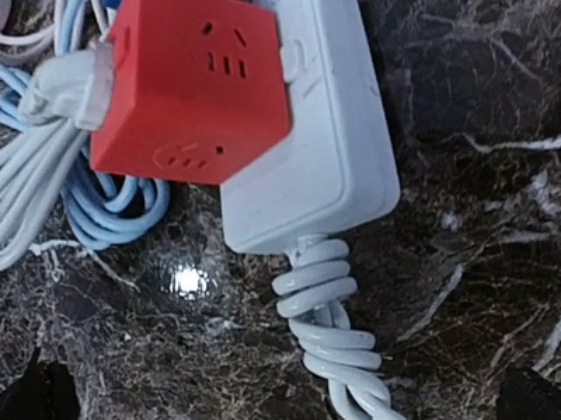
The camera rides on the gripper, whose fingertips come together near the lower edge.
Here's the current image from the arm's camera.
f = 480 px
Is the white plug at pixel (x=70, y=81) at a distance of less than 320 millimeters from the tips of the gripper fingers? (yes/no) Yes
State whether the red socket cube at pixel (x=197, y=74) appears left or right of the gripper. left
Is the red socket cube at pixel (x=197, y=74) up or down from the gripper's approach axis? up
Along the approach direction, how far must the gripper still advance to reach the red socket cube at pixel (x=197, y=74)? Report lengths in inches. 3.6
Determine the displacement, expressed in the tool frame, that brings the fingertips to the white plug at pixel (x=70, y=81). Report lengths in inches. 3.3 to the left, 1.7 up, 3.7 forward
